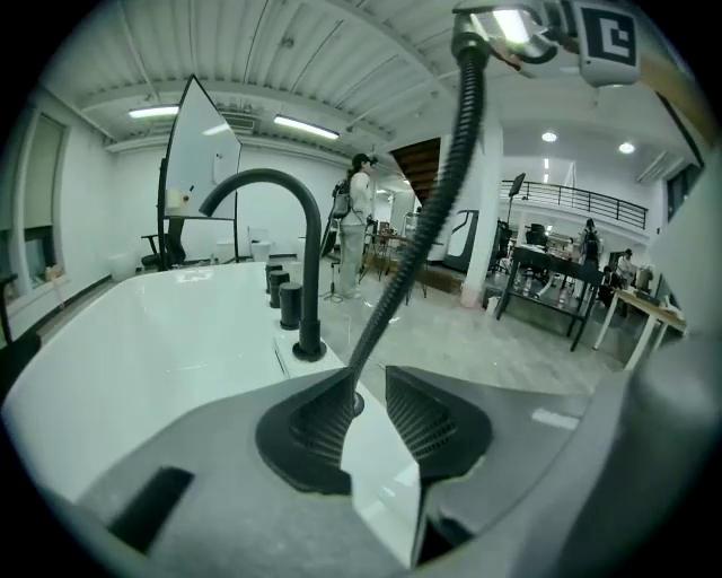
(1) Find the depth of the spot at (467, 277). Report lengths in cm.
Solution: 228.0
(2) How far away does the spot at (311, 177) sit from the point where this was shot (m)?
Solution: 3.760
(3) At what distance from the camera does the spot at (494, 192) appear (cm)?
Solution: 178.0
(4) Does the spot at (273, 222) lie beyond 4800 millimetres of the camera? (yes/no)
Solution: no
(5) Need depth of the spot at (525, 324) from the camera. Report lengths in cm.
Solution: 167.7
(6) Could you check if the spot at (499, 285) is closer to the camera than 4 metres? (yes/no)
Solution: yes
